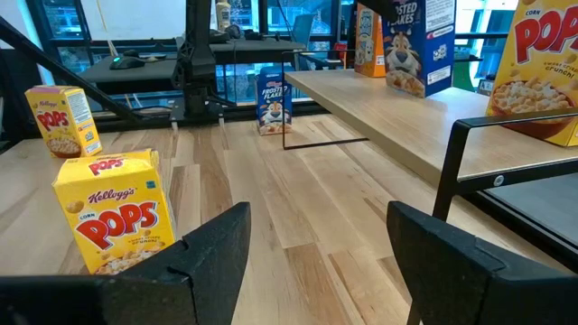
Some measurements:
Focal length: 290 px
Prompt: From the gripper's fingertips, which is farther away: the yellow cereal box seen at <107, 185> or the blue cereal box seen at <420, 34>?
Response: the blue cereal box

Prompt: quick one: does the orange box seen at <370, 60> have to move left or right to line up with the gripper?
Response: left

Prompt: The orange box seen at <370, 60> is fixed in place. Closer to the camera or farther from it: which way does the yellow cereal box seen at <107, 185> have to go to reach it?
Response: farther

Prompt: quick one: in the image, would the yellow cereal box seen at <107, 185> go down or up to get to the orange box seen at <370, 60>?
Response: up

